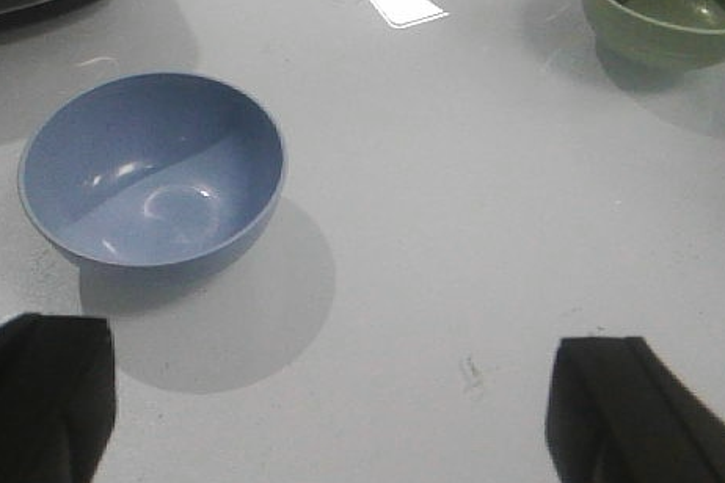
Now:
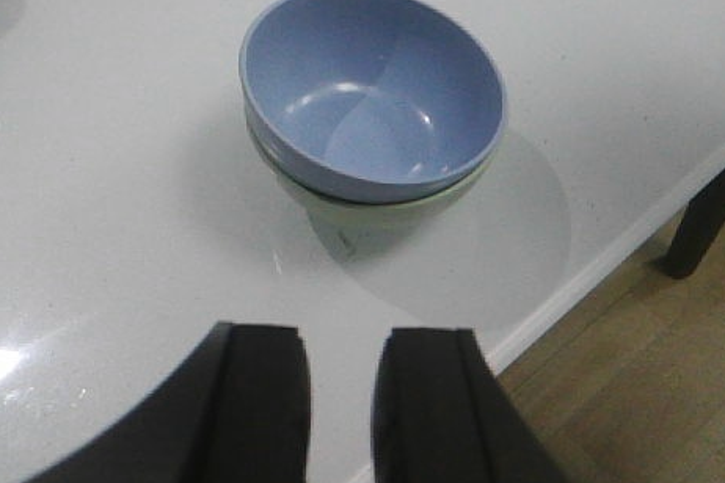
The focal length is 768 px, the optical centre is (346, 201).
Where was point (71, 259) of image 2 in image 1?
[193, 321]
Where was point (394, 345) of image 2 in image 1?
on the gripper
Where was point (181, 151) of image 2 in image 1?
[319, 236]
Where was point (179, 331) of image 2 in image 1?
[285, 424]
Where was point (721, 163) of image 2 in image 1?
out of view
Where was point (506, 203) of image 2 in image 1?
hidden
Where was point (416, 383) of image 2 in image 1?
on the gripper
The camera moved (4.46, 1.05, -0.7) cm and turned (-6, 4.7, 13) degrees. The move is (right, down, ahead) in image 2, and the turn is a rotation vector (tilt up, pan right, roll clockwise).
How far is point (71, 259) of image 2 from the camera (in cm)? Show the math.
In image 1: (193, 321)
Lens distortion: small
With the camera's turn undone = (193, 321) rotated by (6, -4.7, -13) degrees = (152, 280)
Disparity in x = 152 − 71 = 81 px
Pixels from centre = 152 − 346 = -194 px
Depth = (focal length × move right − pixels from centre × move ahead) ÷ disparity = (768 × 4.46 − (-194) × (-0.7)) ÷ 81 = (3425.28 − 135.8) ÷ 81 = 3289.48 ÷ 81 = 40.6 cm
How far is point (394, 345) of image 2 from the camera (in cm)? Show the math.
In image 1: it moves with the camera, so can't triangulate
Depth by eye ≈ 10.8 cm
